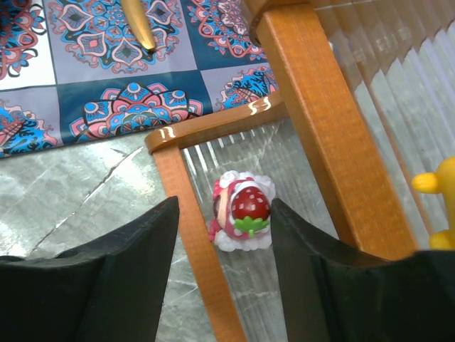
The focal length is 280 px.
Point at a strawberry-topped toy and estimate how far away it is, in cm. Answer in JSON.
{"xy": [244, 195], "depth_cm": 14.6}
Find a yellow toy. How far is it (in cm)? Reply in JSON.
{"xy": [439, 182], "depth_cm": 9.2}
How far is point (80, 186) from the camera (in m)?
0.212
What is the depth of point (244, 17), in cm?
9.4
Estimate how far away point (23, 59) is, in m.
0.217
